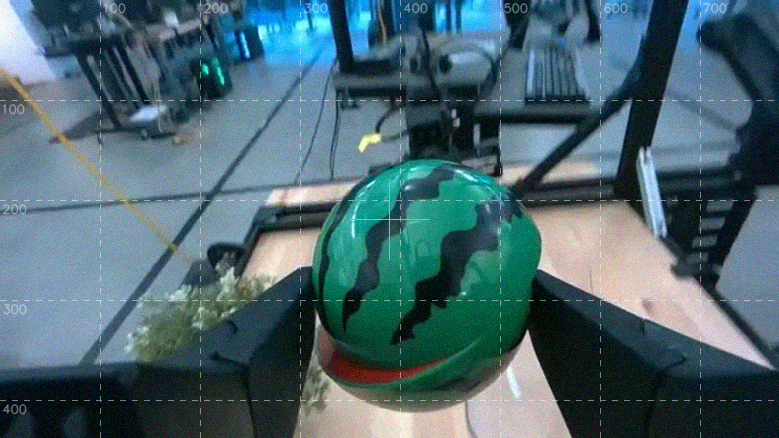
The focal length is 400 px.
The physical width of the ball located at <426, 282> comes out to 2 inches.
